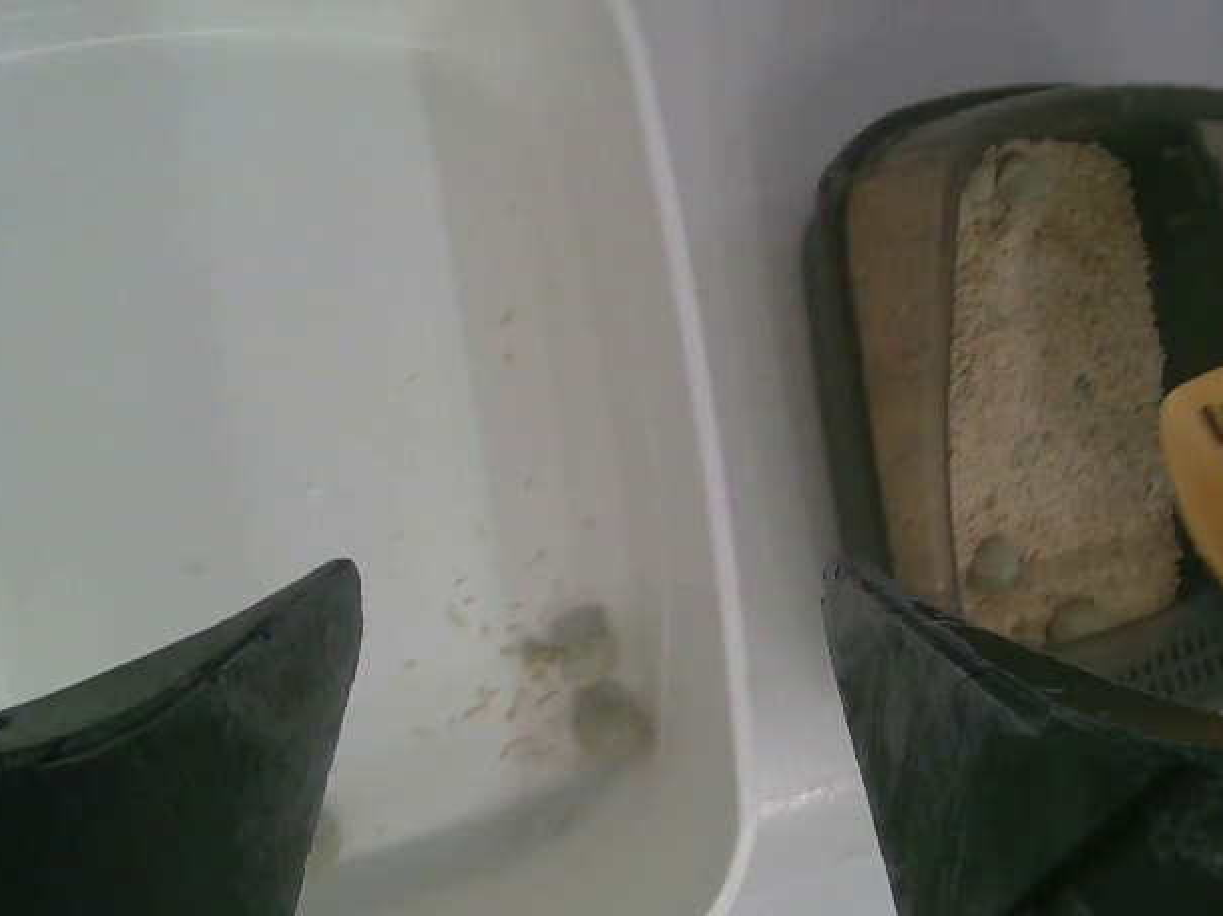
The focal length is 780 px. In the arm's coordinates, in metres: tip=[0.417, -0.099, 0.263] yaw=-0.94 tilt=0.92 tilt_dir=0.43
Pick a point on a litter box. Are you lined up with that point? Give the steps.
Litter box: pixel (880, 336)
Spot straight below the gripper: (468, 530)
Gap right in the image ≈ 0.185 m
Gap up in the image ≈ 0.090 m
Image right, in the arm's axes = (cos(yaw), sin(yaw)) = (cos(-0.94), sin(-0.94)) = (0.590, -0.808)
Image up, in the arm's axes = (-sin(yaw), cos(yaw)) = (0.808, 0.590)
Move = gap right · image right + gap up · image up = 0.185 · (0.590, -0.808) + 0.090 · (0.808, 0.590) = (0.182, -0.096) m
Goal = tip + move = (0.417, -0.099) + (0.182, -0.096) = (0.599, -0.195) m
Length of the move = √(0.182² + (-0.096)²) = 0.206 m
Lined up (within 0.02 m)? 0.206 ≥ 0.02, so no
